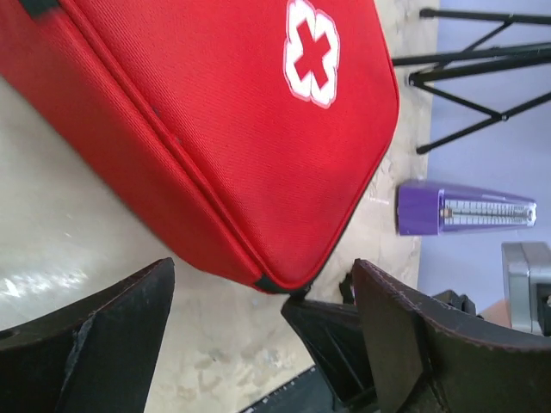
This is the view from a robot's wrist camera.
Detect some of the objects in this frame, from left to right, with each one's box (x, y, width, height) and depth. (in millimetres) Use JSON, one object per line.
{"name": "red first aid bag", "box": [0, 0, 399, 293], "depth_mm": 168}
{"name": "black plastic object", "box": [282, 299, 96, 113], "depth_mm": 239}
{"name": "black metal stand", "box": [393, 9, 158, 145], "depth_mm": 435}
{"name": "purple metronome", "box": [397, 180, 139, 56], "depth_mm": 567}

